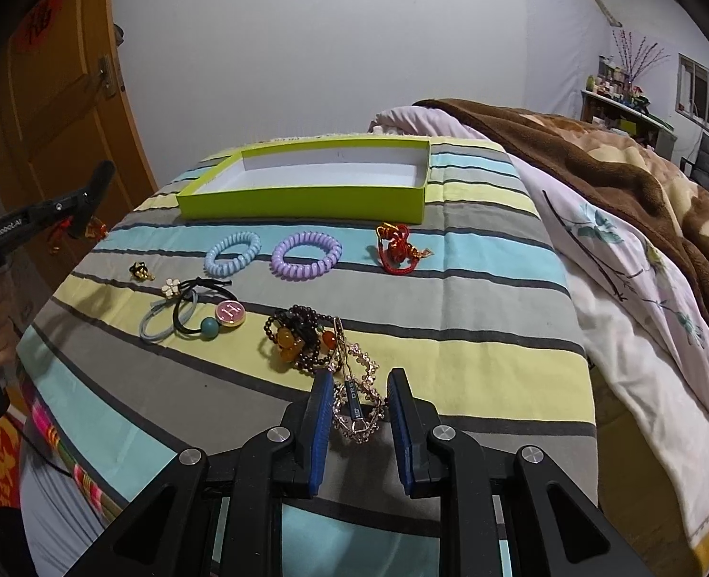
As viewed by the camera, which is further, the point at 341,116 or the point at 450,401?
the point at 341,116

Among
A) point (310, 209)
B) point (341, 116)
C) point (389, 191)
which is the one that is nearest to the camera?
point (389, 191)

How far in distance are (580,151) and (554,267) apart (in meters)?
0.51

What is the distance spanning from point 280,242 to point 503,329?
0.18 meters

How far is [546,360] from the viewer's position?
136 millimetres

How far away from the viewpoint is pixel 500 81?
4.070 feet

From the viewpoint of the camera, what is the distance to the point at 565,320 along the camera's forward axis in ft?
0.50

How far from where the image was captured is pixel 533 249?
0.672ft

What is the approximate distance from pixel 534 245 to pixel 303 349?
19.8 centimetres

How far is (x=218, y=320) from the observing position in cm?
17.4

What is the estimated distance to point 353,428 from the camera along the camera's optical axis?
113 mm

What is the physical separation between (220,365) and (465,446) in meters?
0.14

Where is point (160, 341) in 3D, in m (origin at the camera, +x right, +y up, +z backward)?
(-0.141, -0.036, -0.175)

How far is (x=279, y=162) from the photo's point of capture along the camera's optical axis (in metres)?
0.39

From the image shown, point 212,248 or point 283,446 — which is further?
point 212,248

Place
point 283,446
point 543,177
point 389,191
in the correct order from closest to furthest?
point 283,446 → point 389,191 → point 543,177

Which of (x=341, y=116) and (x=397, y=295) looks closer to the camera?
(x=397, y=295)

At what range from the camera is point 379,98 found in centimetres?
122.9

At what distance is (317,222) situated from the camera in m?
0.26

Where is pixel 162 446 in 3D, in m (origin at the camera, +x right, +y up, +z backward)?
(-0.107, -0.085, -0.119)

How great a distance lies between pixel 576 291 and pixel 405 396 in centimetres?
37.0

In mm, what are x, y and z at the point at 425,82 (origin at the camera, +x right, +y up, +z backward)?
(359, 1068, -1204)

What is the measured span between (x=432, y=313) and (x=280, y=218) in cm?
17.7
